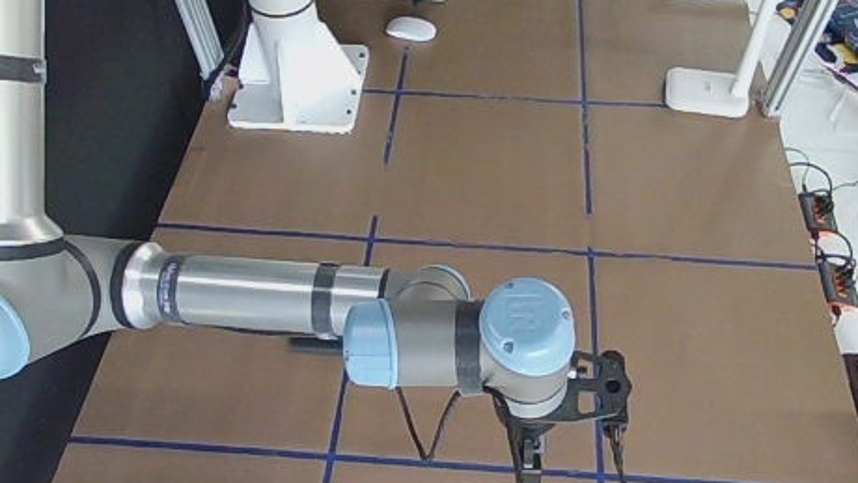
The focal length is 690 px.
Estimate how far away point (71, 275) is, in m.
0.661
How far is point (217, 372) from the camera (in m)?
1.106
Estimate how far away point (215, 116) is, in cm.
144.2
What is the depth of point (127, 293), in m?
0.709
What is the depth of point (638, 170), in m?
1.357
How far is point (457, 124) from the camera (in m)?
1.435
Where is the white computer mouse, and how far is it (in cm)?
(409, 28), 157.7 cm
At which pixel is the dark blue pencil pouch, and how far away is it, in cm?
(857, 34), 172.0 cm
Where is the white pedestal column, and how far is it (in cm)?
(295, 73), 137.8 cm
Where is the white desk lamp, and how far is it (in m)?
(692, 90), 1.456 m
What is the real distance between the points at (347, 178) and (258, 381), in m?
0.449
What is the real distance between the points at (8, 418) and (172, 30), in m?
0.790
